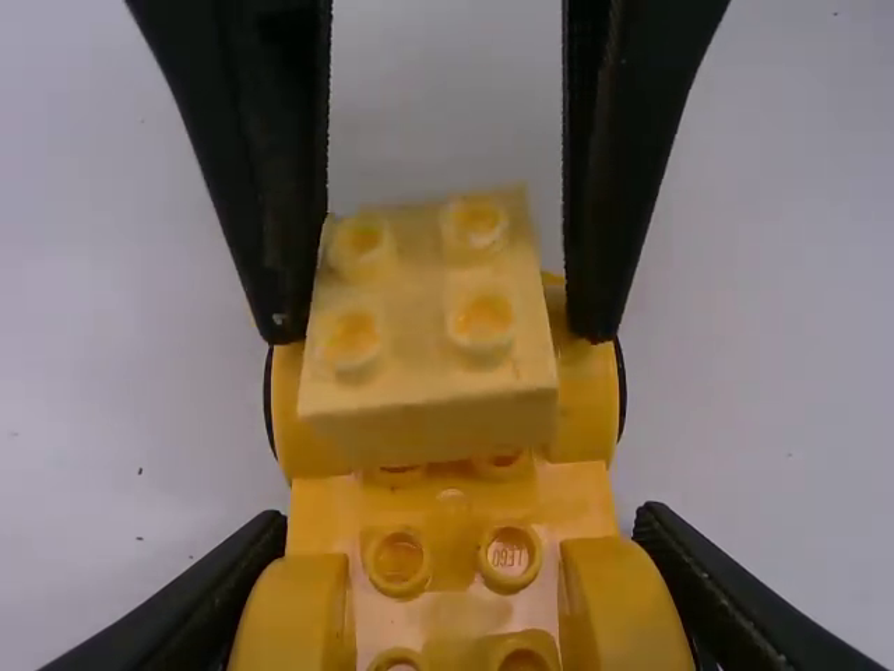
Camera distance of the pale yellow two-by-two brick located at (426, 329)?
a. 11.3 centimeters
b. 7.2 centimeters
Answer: b
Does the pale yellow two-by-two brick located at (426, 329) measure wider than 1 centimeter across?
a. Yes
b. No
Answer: a
